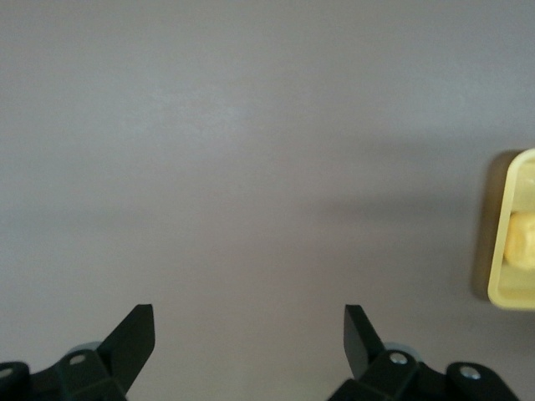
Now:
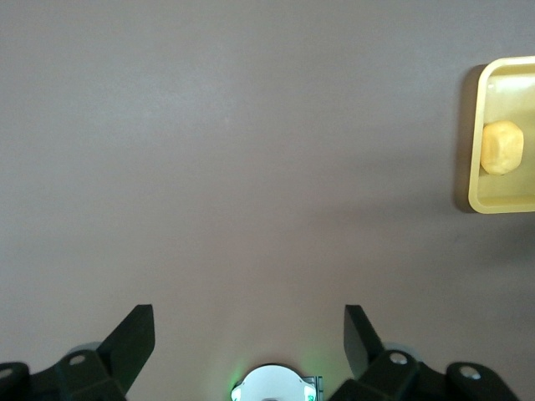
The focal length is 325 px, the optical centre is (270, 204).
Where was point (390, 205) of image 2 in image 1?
[400, 287]
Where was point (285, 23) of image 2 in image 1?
[301, 91]
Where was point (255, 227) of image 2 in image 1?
[254, 296]
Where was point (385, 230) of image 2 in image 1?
[393, 312]
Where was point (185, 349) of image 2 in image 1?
out of view
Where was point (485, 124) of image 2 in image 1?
[512, 214]
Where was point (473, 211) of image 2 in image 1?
[491, 302]
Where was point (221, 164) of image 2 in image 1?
[223, 229]
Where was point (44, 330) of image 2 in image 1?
hidden
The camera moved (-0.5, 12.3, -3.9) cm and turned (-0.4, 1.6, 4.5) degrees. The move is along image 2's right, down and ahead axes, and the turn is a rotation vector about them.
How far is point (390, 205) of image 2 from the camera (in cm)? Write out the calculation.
Match in image 1: (400, 287)
Lens distortion: small
With the camera's turn undone = (400, 287) rotated by (0.4, -1.6, -4.5) degrees = (395, 274)
Disparity in y = 274 - 205 = 69 px
Pixels from centre = 274 - 204 = 70 px
Depth = (focal length * move down - pixels from centre * move ahead) / disparity = (325 * 12.3 - 70 * (-3.9)) / 69 = (3997.5 - (-273)) / 69 = 4270.5 / 69 = 61.9 cm
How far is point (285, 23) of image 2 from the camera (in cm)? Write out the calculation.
Match in image 1: (301, 91)
Lens distortion: small
With the camera's turn undone = (301, 91) rotated by (0.4, -1.6, -4.5) degrees = (283, 87)
Disparity in y = 87 - 23 = 64 px
Pixels from centre = 87 - 204 = -117 px
Depth = (focal length * move down - pixels from centre * move ahead) / disparity = (325 * 12.3 - (-117) * (-3.9)) / 64 = (3997.5 - 456.3) / 64 = 3541.2 / 64 = 55.3 cm
